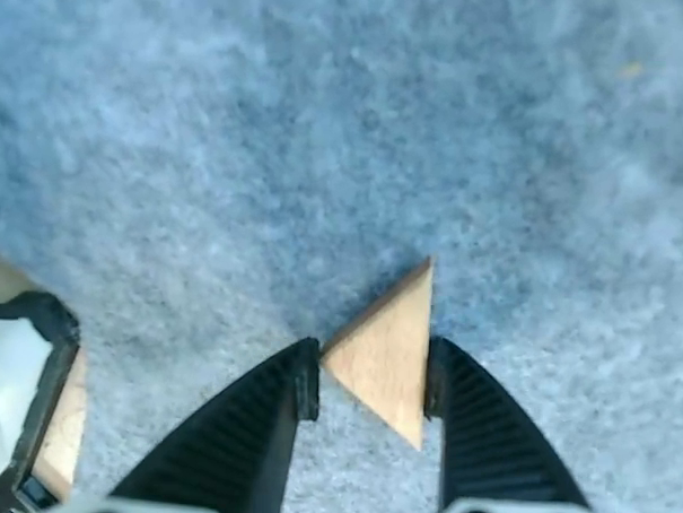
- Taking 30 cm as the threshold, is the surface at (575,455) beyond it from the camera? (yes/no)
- no
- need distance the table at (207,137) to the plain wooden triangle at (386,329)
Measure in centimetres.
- around 5.5 cm
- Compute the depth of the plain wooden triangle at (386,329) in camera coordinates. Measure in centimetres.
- around 11.1 cm
